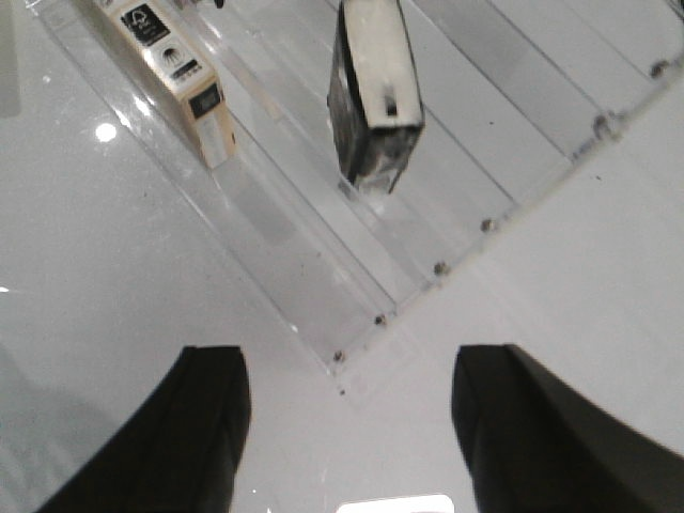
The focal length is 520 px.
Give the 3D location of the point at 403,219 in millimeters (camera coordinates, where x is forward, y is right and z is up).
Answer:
(339, 42, 16)

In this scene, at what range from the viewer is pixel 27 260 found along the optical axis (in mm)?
312

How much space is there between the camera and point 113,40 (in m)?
0.298

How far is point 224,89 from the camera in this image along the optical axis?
35.2 cm

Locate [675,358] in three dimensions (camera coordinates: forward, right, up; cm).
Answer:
(33.2, 21.1, -7.2)

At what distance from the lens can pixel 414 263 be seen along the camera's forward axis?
0.332 m

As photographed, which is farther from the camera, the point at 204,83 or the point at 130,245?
the point at 130,245

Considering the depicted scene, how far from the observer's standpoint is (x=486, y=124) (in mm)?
362

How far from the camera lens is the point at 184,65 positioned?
0.255 meters

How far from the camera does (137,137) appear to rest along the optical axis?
1.108ft

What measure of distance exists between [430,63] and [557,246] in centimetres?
15.2

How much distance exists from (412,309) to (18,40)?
31.0 cm

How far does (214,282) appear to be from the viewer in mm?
318

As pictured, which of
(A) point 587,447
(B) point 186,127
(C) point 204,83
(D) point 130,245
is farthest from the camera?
(D) point 130,245

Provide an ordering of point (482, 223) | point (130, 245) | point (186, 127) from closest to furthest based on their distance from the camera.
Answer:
point (186, 127) < point (130, 245) < point (482, 223)

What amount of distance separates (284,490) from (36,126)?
0.876 ft

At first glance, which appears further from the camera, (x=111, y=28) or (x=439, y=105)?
(x=439, y=105)

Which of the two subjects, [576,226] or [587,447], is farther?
[576,226]

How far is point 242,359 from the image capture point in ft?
0.363

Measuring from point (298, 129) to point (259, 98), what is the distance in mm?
34

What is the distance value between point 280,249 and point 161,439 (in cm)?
24.6

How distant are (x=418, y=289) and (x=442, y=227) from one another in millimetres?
45

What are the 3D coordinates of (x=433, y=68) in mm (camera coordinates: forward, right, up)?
(370, 66, 123)
